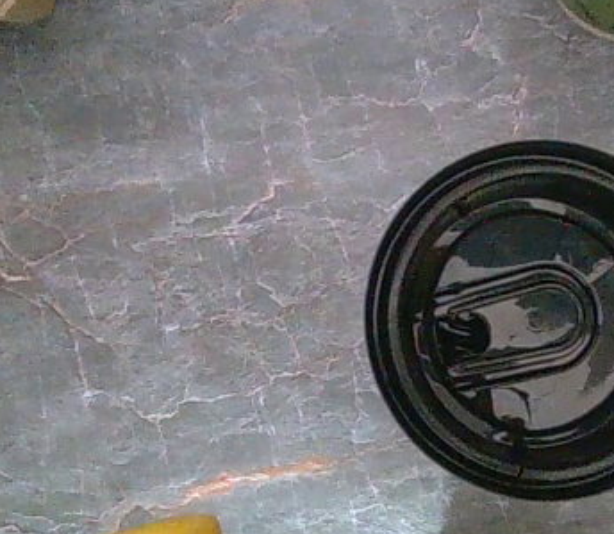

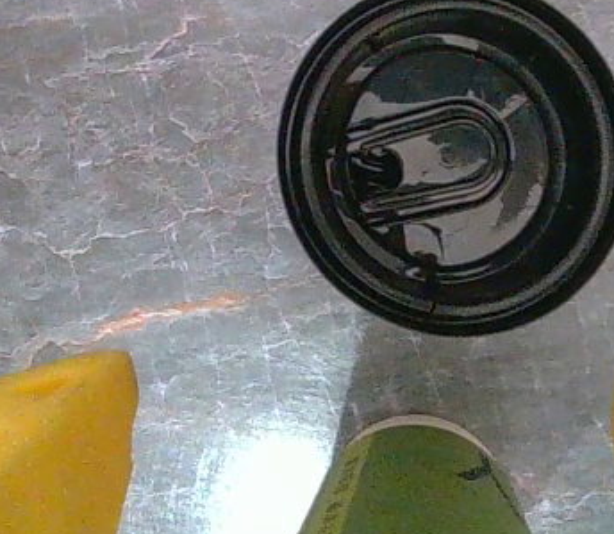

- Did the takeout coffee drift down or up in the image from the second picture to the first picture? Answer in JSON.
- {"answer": "down"}
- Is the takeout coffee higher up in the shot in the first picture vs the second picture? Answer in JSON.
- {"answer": "no"}
